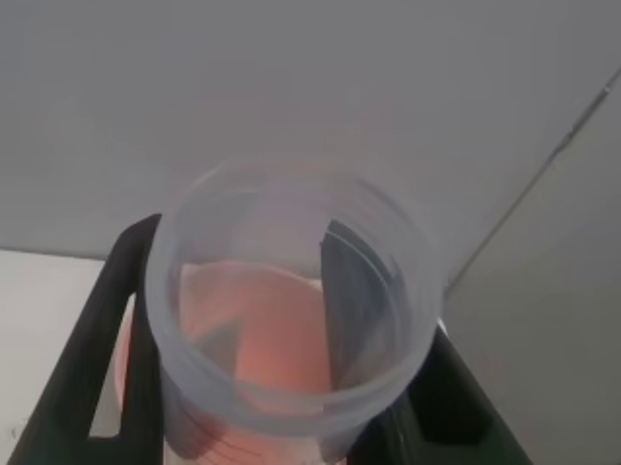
Please compute the straight-line distance between the surface at (594, 364) and the surface at (403, 41). Tell me briefly. -> It's about 43.2 centimeters.
Need the camera-distance difference: the surface at (567, 460) minus the surface at (594, 364). Tell me briefly. -> 17.3 centimeters behind.
If you measured from the camera, would the surface at (343, 146) or the surface at (209, 16) be closer? Tell me briefly. -> That would be the surface at (209, 16).
Of the surface at (378, 164) and the surface at (300, 8), which is a longer way from the camera? Tell me briefly. -> Looks like the surface at (378, 164).
Say the depth of the surface at (403, 41). Tell me briefly. -> It's about 35.2 centimeters away.
